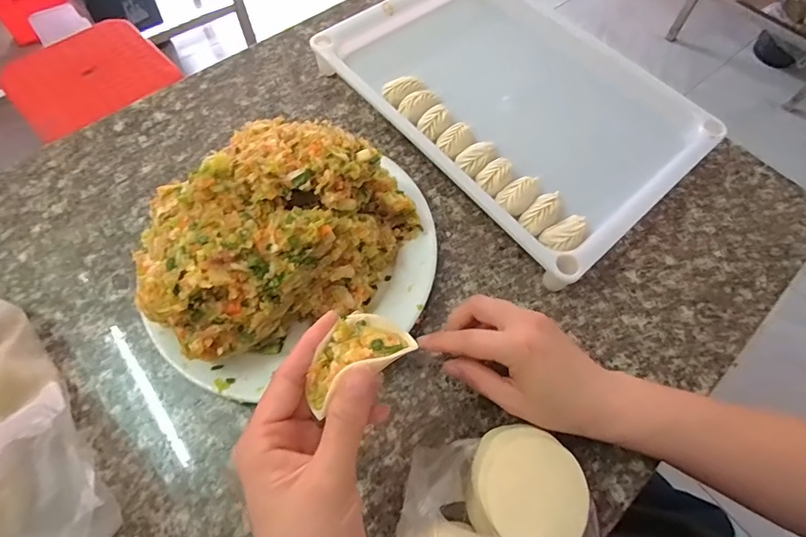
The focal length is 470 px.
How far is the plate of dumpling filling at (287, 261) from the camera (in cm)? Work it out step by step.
Endpoints: (134, 255), (438, 255)
True size ≈ 24.1 cm
Size in the image = 438 - 134 = 304 px
Depth = focal length · true size / size in the image = 470 · 24.1 / 304 = 37.3 cm
